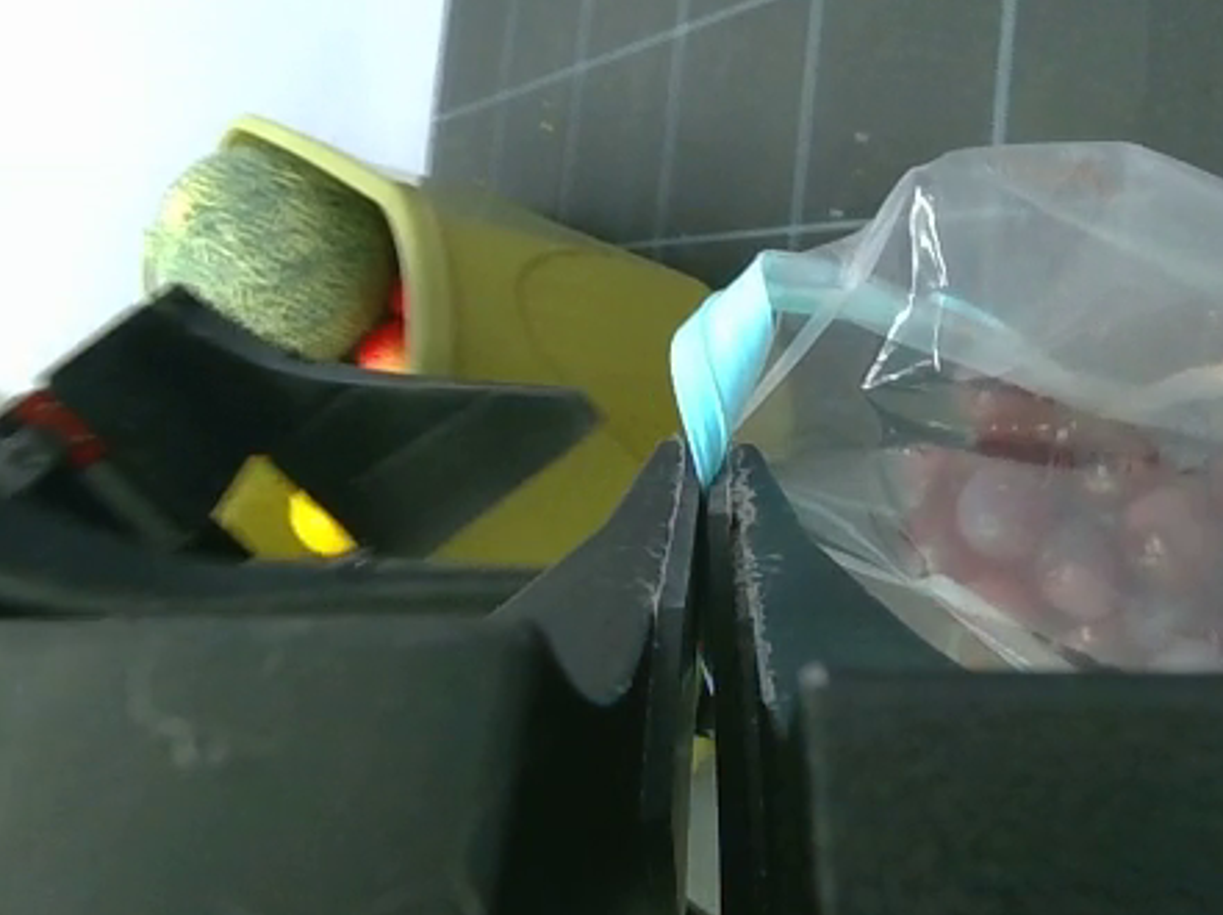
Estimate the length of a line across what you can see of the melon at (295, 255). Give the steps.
Physical span ≈ 11.3 cm
Edges: (164, 199), (386, 294)
Apparent span = √((386 − 164)² + (294 − 199)²) = 241 px
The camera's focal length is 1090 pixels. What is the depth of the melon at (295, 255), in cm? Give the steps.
Depth = focal length × physical span / apparent span = 1090 × 11.3 / 241 = 51.1 cm
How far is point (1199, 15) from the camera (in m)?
0.315
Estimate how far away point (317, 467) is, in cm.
29.0
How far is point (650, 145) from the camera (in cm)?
55.3
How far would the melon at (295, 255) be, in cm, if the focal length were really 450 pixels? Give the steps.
Depth = focal length × physical span / apparent span = 450 × 11.3 / 241 = 21.1 cm
